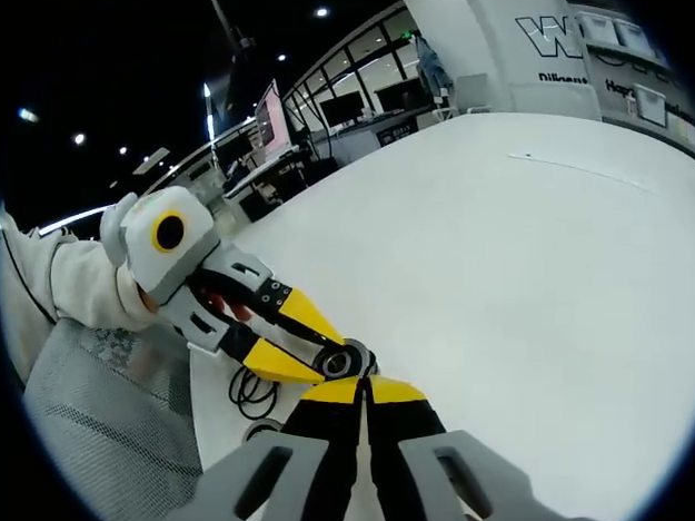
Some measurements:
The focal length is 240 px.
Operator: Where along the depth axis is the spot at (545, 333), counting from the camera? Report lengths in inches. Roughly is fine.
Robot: 4 in
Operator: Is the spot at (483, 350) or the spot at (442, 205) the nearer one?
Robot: the spot at (483, 350)
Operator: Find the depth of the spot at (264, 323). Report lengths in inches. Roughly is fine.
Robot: 9 in
